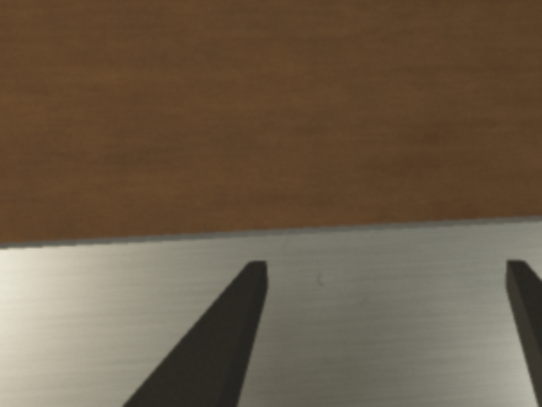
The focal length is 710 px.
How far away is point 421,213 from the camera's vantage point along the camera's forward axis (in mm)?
820

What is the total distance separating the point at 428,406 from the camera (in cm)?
21.5

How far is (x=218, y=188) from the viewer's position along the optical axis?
0.83m

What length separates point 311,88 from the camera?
33.02 inches

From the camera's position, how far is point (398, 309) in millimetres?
218

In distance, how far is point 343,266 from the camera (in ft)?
0.72

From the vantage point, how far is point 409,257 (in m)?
0.22

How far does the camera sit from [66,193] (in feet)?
2.76
